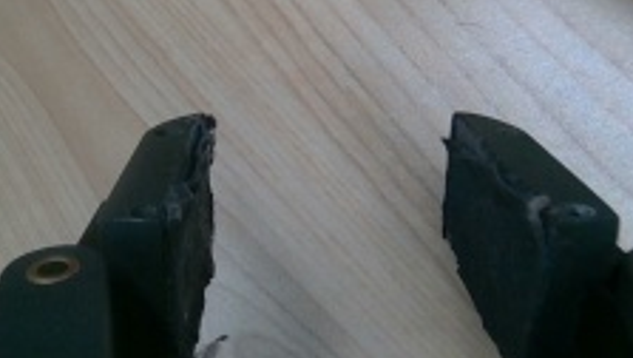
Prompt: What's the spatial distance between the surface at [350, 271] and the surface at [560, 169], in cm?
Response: I'd say 6 cm.

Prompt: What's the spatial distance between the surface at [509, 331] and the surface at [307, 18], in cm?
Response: I'd say 9 cm.

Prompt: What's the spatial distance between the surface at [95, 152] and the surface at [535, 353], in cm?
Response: I'd say 12 cm.

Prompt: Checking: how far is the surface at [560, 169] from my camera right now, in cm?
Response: Estimated at 8 cm.

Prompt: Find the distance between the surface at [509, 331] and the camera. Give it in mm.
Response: Approximately 84 mm.

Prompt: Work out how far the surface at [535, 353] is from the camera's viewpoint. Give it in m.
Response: It's 0.08 m away.

